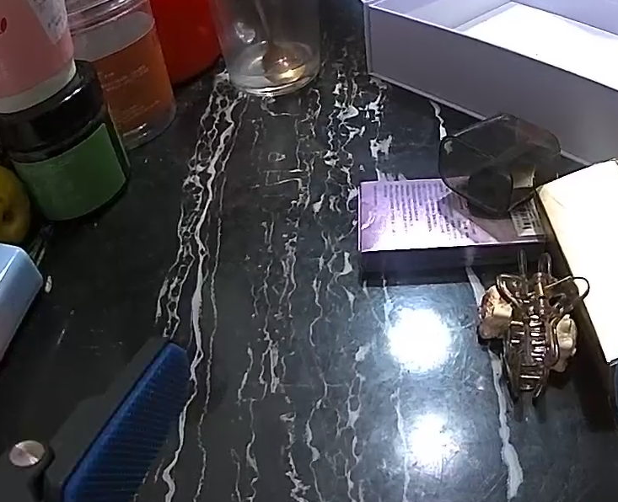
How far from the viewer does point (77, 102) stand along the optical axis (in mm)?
265

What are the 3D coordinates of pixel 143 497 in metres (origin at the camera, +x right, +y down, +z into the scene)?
(-0.069, 0.099, 0.184)

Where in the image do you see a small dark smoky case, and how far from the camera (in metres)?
(497, 158), 0.220 metres

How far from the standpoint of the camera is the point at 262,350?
227mm

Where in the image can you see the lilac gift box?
(535, 53)

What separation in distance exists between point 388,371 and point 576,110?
0.186 m

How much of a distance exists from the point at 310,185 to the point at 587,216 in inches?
6.14

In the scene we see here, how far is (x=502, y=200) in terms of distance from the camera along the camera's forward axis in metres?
0.228

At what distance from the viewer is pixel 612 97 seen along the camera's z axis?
0.238 metres

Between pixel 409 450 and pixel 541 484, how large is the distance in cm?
5.2

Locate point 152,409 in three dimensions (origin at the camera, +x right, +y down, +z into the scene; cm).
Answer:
(-3.3, 3.3, 10.2)

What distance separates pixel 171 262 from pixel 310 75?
0.188m

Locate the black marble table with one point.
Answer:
(266, 381)

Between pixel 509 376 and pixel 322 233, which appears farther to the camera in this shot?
pixel 322 233

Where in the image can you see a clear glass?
[266, 15]

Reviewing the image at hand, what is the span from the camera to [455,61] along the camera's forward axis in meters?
0.311

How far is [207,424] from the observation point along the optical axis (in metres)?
0.205

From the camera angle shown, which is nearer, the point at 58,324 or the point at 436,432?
the point at 436,432

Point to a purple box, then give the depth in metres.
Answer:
[434,226], 0.242 metres

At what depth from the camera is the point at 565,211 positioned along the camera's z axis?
0.207 m

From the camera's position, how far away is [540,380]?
189mm

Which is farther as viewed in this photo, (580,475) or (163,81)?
(163,81)
